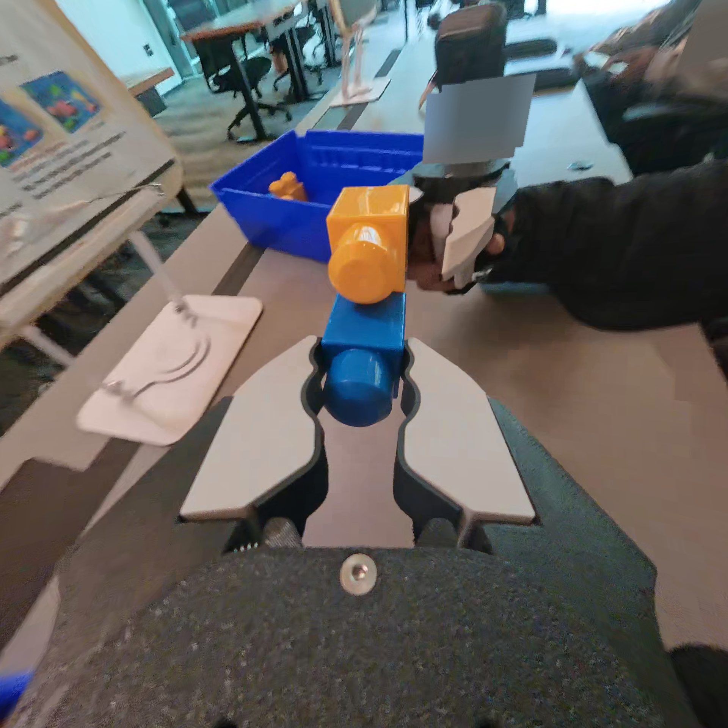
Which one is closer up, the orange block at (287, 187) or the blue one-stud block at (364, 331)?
the blue one-stud block
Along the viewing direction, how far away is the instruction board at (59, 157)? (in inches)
10.3 inches
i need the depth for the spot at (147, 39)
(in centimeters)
434.8 centimeters
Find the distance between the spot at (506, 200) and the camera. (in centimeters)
20.6 centimeters
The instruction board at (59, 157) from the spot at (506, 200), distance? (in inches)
14.5 inches
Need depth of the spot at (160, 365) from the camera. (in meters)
0.387 meters
